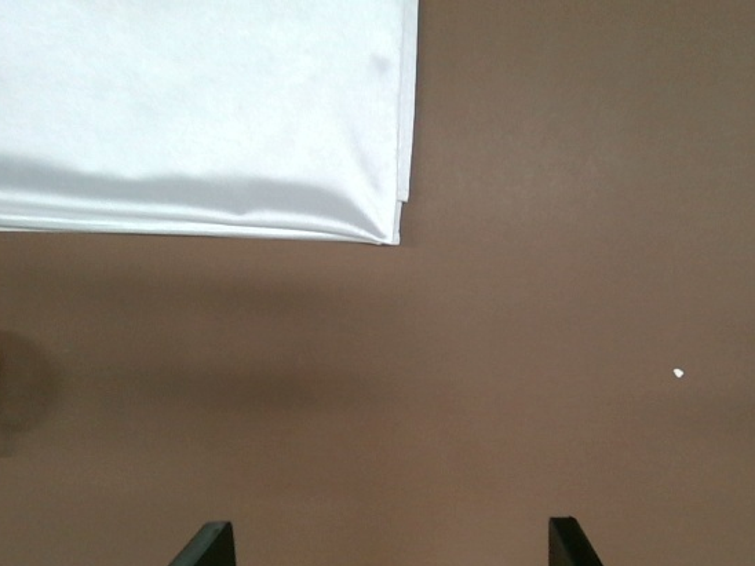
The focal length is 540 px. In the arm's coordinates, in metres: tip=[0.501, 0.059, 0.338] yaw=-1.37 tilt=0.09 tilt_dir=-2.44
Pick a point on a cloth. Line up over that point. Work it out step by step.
Cloth: pixel (243, 117)
Going straight down, the gripper lands at: (396, 325)
Gap right in the image: about -0.125 m
Gap up in the image: about 0.182 m
Image right, in the arm's axes = (cos(yaw), sin(yaw)) = (cos(-1.37), sin(-1.37)) = (0.199, -0.980)
Image up, in the arm's axes = (-sin(yaw), cos(yaw)) = (0.980, 0.199)
Move = gap right * image right + gap up * image up = -0.125 * (0.199, -0.980) + 0.182 * (0.980, 0.199) = (0.153, 0.159) m
New position = tip + move = (0.501, 0.059) + (0.153, 0.159) = (0.654, 0.218) m
Length of the move = sqrt(0.153^2 + 0.159^2) = 0.221 m
Lined up already (within 0.02 m)? 0.221 >= 0.02, so no
